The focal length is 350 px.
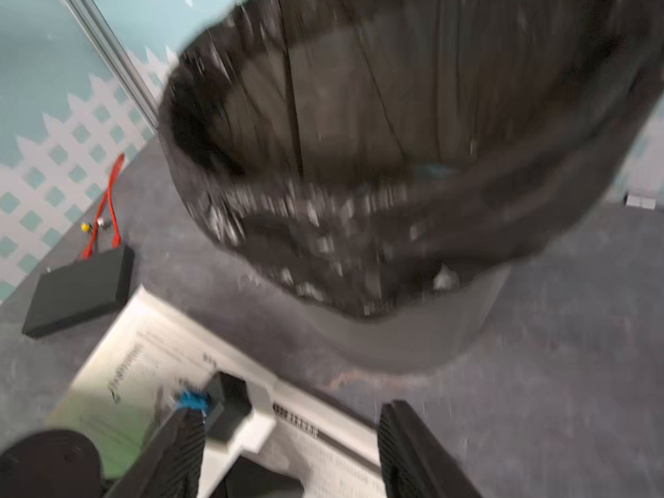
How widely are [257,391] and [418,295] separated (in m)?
0.132

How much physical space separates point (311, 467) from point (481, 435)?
0.155 m

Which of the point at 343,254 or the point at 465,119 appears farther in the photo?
the point at 465,119

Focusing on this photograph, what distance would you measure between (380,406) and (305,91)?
11.83 inches

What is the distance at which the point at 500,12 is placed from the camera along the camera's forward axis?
260 millimetres

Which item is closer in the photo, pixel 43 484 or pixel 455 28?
pixel 43 484

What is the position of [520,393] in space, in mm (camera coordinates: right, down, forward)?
(170, 124, 347)

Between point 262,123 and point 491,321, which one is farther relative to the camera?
point 491,321

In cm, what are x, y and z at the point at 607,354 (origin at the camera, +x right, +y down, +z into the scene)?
(24.9, 8.9, 35.4)

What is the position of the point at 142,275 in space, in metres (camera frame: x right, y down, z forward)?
(-0.296, 0.038, 0.508)

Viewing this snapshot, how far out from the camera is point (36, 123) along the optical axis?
1.858 ft

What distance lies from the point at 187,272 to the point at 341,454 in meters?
0.310

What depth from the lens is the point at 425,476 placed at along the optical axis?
7.3 centimetres

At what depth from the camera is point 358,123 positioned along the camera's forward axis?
1.257ft

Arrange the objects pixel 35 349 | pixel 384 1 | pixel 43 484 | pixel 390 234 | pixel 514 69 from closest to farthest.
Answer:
1. pixel 390 234
2. pixel 43 484
3. pixel 514 69
4. pixel 384 1
5. pixel 35 349

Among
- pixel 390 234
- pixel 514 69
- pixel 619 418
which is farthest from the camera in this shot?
pixel 619 418

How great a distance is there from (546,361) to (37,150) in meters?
0.824

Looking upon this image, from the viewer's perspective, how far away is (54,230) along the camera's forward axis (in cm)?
63.4

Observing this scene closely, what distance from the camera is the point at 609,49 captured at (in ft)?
0.534

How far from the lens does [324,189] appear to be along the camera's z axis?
0.143 metres

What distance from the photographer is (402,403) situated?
0.095 meters

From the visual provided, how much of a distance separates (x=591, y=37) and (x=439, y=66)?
0.139 metres

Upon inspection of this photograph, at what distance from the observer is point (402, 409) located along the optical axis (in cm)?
9.2
